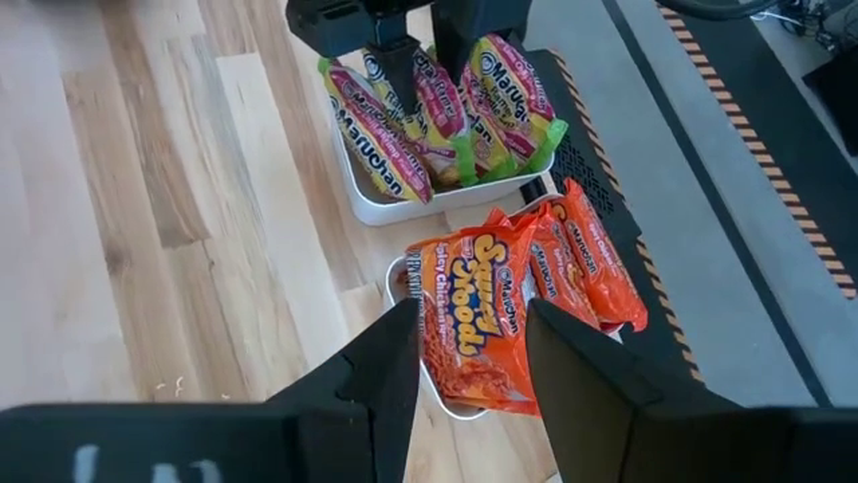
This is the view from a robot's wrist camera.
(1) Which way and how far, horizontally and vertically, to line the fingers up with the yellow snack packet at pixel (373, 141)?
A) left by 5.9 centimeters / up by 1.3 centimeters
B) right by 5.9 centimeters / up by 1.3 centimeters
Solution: A
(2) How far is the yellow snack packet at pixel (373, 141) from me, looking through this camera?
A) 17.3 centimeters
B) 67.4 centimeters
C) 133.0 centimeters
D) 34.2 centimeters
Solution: D
